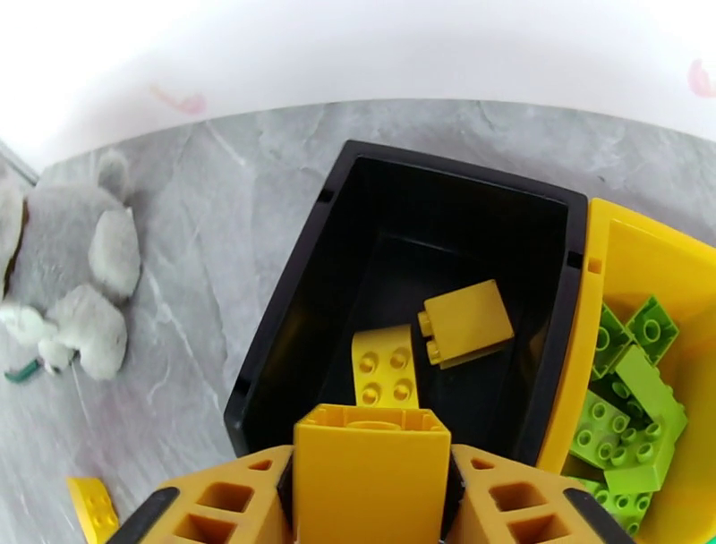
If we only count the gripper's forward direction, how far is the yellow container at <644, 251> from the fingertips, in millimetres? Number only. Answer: 74
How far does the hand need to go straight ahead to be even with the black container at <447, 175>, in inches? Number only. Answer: 4.2
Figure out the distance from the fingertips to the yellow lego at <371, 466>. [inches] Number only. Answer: 1.2
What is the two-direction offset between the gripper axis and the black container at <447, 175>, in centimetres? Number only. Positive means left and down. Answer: -3.4, -4.9
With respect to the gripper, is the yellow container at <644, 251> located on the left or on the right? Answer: right
